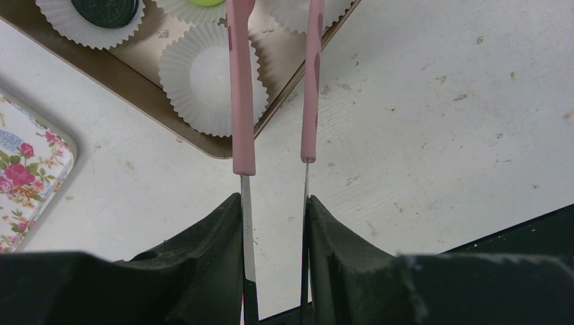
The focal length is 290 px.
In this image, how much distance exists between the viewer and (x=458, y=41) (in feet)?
0.740

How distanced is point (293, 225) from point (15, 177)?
272mm

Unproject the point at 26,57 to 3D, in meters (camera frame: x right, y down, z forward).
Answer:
(-0.210, -0.088, 0.235)

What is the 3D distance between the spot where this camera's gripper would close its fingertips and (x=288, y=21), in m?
0.126

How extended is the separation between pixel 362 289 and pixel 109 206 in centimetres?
31.4

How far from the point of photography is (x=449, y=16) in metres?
0.218

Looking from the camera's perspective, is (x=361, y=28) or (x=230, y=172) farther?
(x=230, y=172)

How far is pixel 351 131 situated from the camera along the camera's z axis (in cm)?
25.8

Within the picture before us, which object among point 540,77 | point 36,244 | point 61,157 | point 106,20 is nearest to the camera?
point 106,20

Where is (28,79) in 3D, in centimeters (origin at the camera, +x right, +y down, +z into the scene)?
(-21.5, -7.2, 24.2)

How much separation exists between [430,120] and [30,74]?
13.39 inches

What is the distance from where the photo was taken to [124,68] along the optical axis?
228mm

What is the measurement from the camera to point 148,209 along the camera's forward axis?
0.969 feet

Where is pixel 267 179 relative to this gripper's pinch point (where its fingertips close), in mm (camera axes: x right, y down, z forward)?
(-12, -4, 130)

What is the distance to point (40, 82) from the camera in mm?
243

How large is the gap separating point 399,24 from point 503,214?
0.715 ft

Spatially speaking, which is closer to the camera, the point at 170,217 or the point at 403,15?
the point at 403,15

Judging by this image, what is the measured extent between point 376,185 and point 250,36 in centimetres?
17.3

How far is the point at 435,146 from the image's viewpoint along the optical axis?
0.263 meters

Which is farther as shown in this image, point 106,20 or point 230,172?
point 230,172

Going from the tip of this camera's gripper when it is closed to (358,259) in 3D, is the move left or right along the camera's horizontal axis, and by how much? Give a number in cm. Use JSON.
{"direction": "right", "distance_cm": 2.3}

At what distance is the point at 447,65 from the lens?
23.3 cm

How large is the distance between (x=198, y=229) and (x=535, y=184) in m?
0.323

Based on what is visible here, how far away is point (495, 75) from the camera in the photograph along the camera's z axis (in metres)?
0.236

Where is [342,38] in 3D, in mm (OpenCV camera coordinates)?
(45, -99, 226)

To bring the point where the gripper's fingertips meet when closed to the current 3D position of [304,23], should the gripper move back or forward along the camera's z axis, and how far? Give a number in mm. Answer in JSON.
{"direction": "forward", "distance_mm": 51}

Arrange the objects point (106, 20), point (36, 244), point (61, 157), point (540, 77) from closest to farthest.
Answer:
point (106, 20), point (540, 77), point (61, 157), point (36, 244)
